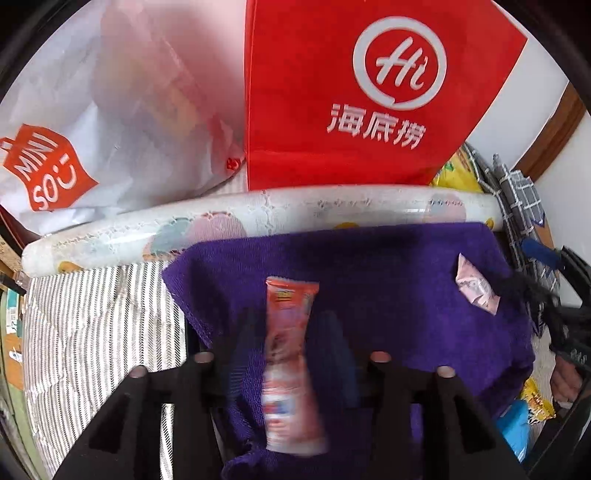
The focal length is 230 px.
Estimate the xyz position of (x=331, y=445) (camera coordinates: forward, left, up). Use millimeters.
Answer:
(116, -28, -131)

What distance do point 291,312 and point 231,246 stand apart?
0.195 feet

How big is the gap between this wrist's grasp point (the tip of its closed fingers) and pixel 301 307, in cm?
2.0

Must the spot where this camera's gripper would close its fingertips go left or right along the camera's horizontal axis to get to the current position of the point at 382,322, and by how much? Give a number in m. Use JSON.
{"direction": "right", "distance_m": 0.073}

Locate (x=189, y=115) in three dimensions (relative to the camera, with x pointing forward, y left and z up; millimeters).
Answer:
(142, 82, 113)

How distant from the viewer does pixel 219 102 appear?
204mm

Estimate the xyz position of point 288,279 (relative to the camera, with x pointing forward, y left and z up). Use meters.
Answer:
(0.166, 0.002, -0.017)

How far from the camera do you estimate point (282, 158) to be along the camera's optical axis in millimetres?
188

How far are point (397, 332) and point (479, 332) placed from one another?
0.114 metres

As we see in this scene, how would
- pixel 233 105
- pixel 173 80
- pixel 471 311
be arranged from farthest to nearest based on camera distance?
pixel 233 105, pixel 471 311, pixel 173 80

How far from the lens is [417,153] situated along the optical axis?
186 mm

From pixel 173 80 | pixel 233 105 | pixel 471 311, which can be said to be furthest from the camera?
pixel 233 105

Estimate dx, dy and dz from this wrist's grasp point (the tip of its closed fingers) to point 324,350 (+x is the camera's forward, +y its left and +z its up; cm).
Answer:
(2.0, -2.4, -3.2)

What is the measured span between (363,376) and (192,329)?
99 mm

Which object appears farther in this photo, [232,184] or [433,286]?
[232,184]

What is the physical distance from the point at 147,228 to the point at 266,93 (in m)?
0.129

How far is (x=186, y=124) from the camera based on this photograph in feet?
0.469

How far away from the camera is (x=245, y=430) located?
110 mm

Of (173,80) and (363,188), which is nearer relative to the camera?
(173,80)

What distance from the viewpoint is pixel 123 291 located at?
15.4 centimetres

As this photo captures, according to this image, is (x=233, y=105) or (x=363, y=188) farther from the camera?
(x=233, y=105)

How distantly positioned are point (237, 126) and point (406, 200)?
0.668 feet

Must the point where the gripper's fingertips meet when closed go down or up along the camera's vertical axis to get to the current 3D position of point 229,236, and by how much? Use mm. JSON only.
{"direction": "up", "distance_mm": 48}

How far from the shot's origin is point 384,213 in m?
0.178

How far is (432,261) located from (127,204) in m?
0.281

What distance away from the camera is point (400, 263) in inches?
7.53

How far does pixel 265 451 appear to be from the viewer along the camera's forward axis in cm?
10.8
